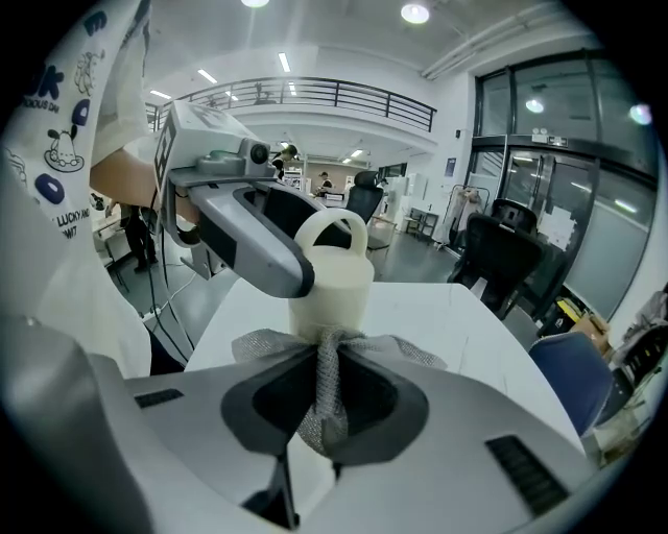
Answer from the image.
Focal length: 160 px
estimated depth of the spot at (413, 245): 322 cm
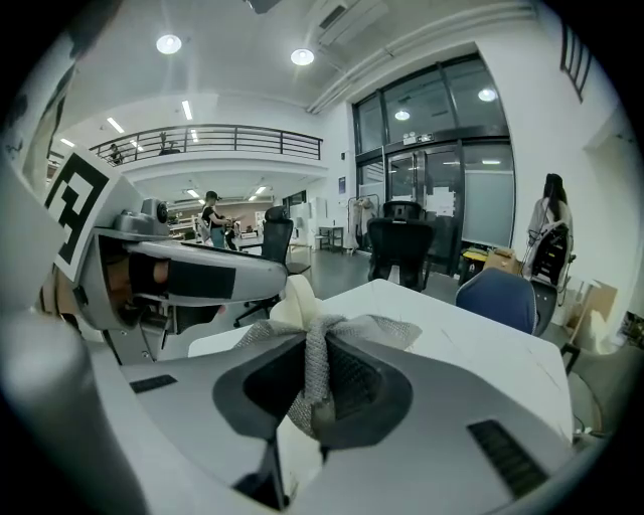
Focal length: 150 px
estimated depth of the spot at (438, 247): 246 cm
